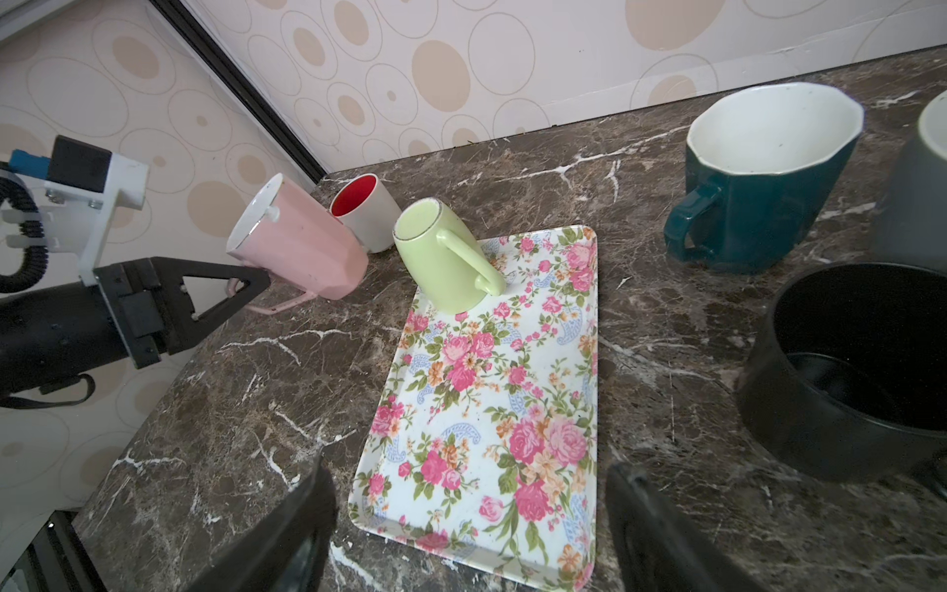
Operator: Of the floral tray at x=475, y=484 and the light green mug, which is closer to the fingertips on the gripper?
[A] the light green mug [B] the floral tray
Robot: B
Operator: pick one, left or right: which side of the black cup is the light green mug on in the picture?
[A] right [B] left
Robot: B
Operator: Which way, closer to the camera or farther from it, must the black cup be carried to arrive at the light green mug?
[A] closer [B] farther
Robot: B
Operator: quick one: in the image, would the black cup go down or up to get to the light green mug?
[A] down [B] up
Robot: B
